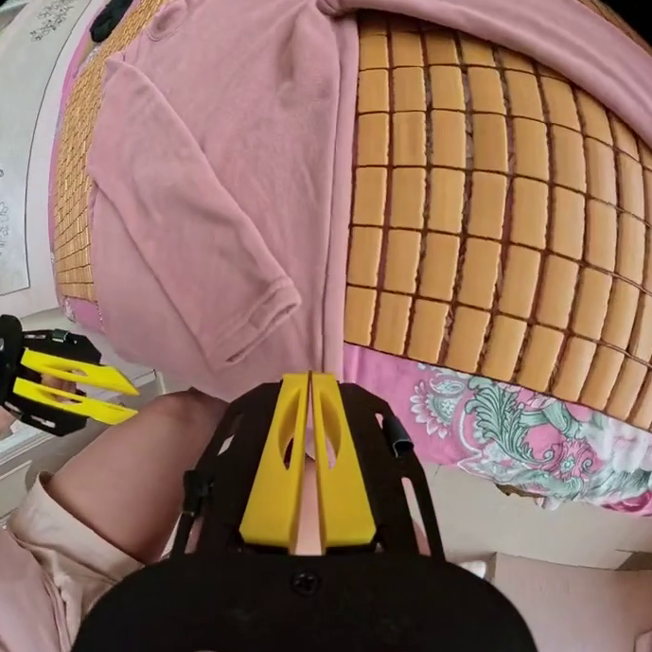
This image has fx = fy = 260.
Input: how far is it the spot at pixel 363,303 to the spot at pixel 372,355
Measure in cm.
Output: 4 cm
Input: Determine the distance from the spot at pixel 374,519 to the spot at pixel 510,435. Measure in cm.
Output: 19 cm
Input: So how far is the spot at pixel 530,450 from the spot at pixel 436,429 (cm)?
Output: 9 cm
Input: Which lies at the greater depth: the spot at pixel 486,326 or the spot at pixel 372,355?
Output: the spot at pixel 372,355
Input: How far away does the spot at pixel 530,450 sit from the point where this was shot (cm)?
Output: 17 cm
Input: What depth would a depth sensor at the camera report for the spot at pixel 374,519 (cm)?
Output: 5 cm
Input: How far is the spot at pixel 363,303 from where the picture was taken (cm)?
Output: 21 cm
